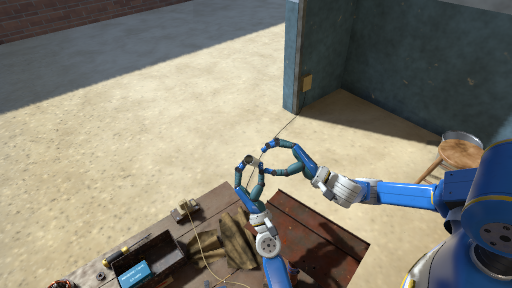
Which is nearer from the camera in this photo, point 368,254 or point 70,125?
point 368,254

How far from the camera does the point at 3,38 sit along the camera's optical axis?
4785mm

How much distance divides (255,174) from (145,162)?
1.014 m

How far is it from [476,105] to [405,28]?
0.874 metres

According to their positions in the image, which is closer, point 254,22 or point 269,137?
point 269,137

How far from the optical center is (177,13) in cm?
575.5

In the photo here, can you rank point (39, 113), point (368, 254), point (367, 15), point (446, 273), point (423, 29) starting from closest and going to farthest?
point (446, 273) → point (368, 254) → point (423, 29) → point (367, 15) → point (39, 113)

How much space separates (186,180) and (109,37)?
3.915 m

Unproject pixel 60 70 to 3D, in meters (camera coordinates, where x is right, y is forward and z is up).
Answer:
(-2.814, 3.960, 1.058)

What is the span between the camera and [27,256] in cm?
186.4

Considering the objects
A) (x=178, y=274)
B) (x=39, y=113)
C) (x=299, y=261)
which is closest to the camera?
(x=299, y=261)

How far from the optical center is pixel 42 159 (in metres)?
2.576

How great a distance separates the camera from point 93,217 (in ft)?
6.815

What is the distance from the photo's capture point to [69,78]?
12.355 feet

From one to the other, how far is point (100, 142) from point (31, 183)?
0.639 m

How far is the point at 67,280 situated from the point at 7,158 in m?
2.318

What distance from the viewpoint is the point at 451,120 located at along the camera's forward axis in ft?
8.073

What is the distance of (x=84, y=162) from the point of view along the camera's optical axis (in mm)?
2525

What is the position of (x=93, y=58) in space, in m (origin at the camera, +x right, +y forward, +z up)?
(-2.497, 4.227, 1.314)

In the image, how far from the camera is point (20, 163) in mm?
2547

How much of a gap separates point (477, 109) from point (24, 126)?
4.384 meters

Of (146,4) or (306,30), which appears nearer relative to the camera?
(306,30)

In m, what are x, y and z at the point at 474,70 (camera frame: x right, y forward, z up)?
(1.715, 2.159, 0.577)
